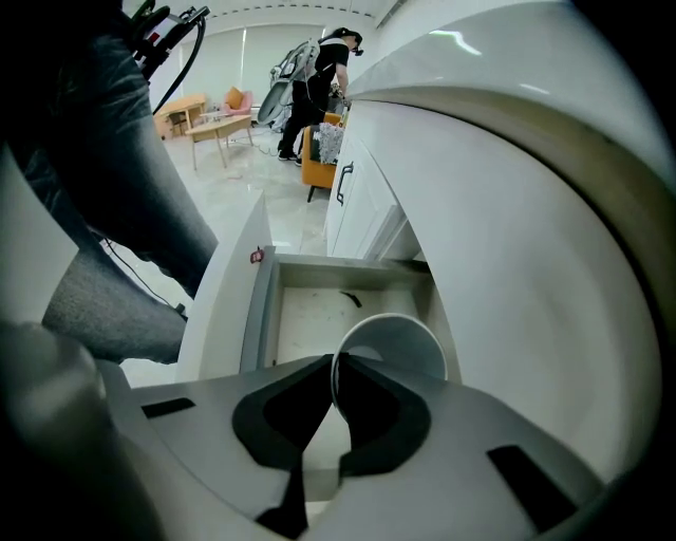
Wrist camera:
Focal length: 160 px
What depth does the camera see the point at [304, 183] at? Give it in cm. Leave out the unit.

104.3

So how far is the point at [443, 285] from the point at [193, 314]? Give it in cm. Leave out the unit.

14.9

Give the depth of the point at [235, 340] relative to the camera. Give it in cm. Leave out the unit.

9.5

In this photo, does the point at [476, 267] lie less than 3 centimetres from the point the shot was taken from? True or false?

False.

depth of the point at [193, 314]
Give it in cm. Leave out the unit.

6.7

